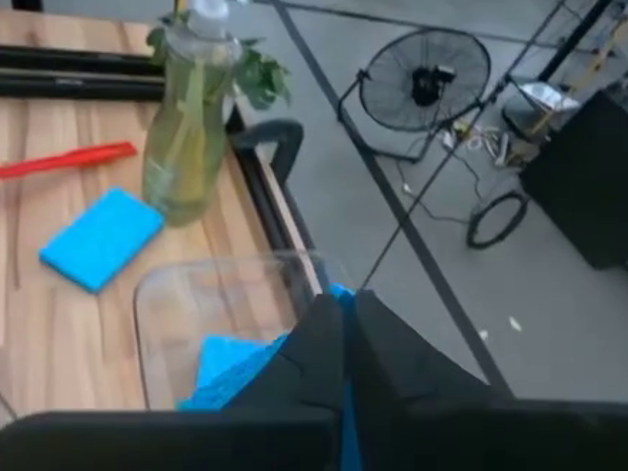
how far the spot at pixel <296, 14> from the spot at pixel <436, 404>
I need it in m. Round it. The vector from the spot at pixel <296, 14> to the spot at pixel <436, 404> has a length of 3.1 metres.
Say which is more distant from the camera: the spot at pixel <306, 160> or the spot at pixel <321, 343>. Of the spot at pixel <306, 160> and the spot at pixel <321, 343>, the camera is farther from the spot at pixel <306, 160>.
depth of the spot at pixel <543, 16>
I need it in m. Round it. The depth at the spot at pixel <543, 16> is 4.5 metres.
